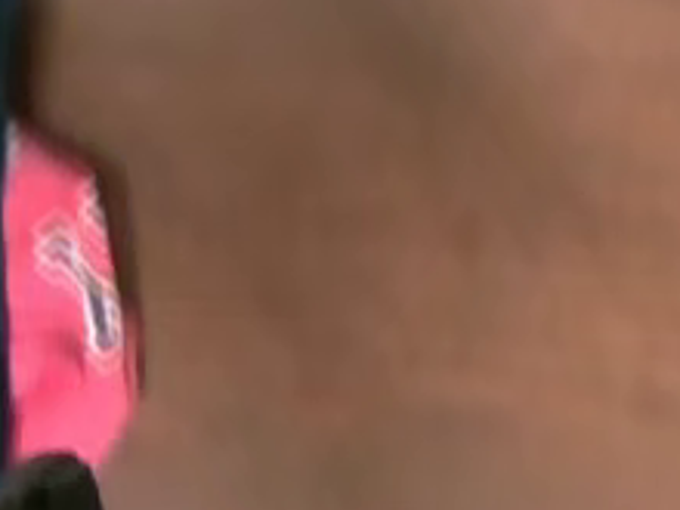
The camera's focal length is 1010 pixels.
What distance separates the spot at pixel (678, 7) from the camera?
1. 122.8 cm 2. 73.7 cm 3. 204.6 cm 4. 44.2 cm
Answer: 4.
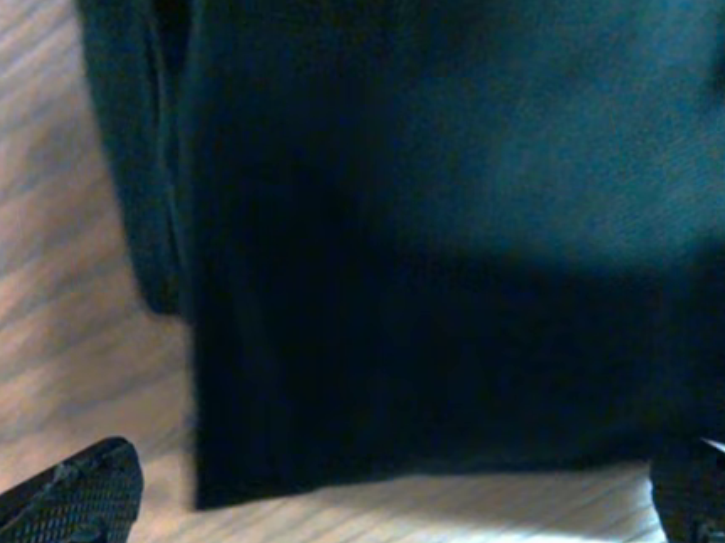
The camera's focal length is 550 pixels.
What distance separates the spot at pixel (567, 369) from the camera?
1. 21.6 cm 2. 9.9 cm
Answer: 2.
